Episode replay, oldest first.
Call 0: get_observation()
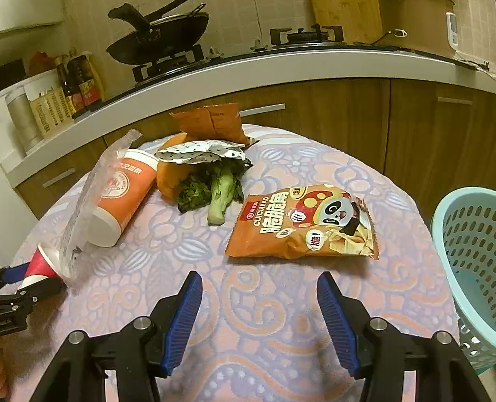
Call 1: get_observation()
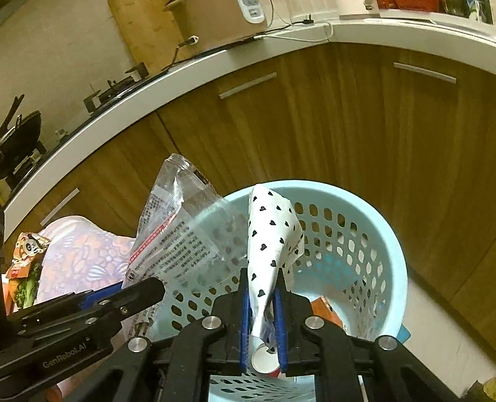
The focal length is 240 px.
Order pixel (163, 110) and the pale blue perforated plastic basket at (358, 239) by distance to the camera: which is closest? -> The pale blue perforated plastic basket at (358, 239)
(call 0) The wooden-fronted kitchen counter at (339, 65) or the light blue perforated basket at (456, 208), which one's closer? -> The light blue perforated basket
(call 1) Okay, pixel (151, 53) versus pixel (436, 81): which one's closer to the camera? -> Pixel (436, 81)
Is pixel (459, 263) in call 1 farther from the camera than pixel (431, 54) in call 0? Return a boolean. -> True
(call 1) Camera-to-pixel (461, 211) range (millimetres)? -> 373 mm
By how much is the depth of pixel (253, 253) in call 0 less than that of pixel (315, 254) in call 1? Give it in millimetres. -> 181 mm
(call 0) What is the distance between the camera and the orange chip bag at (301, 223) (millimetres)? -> 174 mm
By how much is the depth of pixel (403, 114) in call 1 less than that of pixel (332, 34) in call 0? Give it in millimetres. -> 134 mm
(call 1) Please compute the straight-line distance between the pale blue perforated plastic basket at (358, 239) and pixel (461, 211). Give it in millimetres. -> 371 mm
